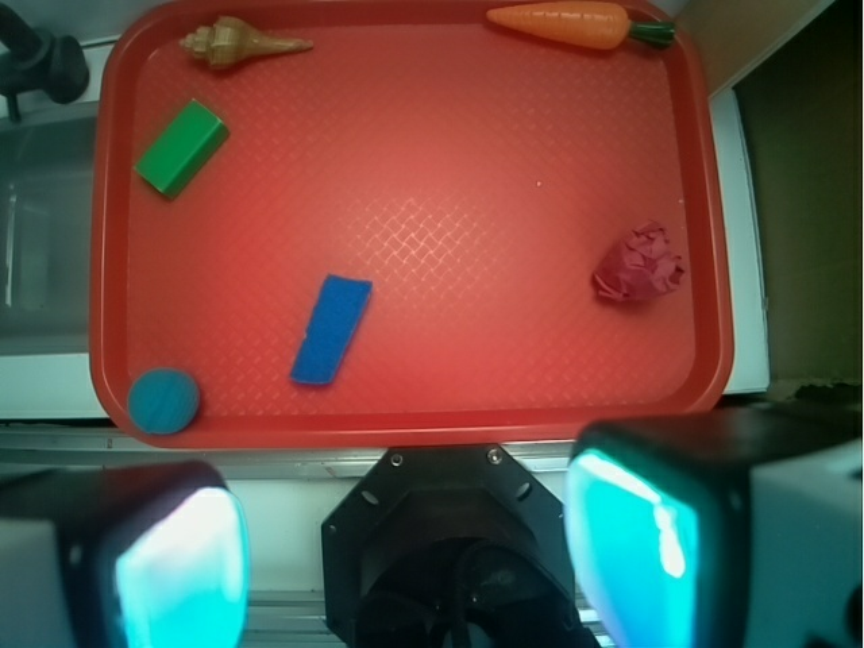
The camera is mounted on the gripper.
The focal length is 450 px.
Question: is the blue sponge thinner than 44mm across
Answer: Yes.

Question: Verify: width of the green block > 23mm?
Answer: Yes.

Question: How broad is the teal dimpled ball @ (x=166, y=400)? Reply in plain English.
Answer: Roughly 42mm.

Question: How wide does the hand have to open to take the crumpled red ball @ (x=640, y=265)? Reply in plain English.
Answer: I'd put it at 50mm.

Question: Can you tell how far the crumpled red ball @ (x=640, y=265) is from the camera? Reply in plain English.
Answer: Maybe 257mm.

